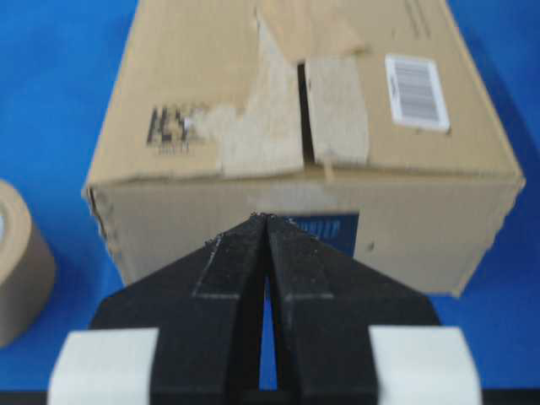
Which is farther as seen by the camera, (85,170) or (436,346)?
(85,170)

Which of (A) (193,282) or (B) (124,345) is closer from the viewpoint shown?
(B) (124,345)

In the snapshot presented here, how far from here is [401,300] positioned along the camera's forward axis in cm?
9.4

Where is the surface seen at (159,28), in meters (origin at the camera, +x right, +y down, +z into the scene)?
(-0.067, -0.114, 0.345)

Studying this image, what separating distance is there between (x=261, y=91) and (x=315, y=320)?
0.727 feet

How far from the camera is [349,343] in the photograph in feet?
0.271

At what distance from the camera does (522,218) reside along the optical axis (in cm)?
37.9

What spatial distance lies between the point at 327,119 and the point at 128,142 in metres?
0.100

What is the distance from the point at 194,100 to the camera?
29.2cm

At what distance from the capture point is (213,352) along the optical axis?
3.15 inches

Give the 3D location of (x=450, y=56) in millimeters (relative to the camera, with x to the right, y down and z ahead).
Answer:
(111, -92, 326)

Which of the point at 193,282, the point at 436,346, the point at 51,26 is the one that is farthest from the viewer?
the point at 51,26

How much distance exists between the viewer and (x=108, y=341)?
8.3 centimetres

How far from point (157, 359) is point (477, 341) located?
282 mm

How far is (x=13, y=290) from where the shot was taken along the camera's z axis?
0.300 metres

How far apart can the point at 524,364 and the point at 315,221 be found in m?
0.149

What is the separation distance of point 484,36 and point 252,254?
1.601 ft

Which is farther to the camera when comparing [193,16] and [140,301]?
[193,16]

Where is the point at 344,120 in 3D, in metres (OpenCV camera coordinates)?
(0.040, -0.045, 0.276)

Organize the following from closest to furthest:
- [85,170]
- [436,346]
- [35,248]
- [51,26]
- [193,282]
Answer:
[436,346] < [193,282] < [35,248] < [85,170] < [51,26]

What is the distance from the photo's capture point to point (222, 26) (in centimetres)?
34.2

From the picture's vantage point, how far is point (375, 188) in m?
0.260

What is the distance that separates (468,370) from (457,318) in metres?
0.267
